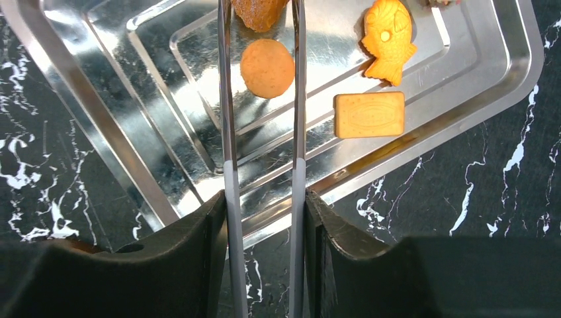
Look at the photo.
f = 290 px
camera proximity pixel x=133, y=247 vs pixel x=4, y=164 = Pixel x=133, y=247
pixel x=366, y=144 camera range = 24.4 cm
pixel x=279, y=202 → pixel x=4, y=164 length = 21.5 cm
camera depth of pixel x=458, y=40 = 23.3 cm
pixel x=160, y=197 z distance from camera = 23.1 cm
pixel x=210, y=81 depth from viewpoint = 22.0 cm
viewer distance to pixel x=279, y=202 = 24.6 cm
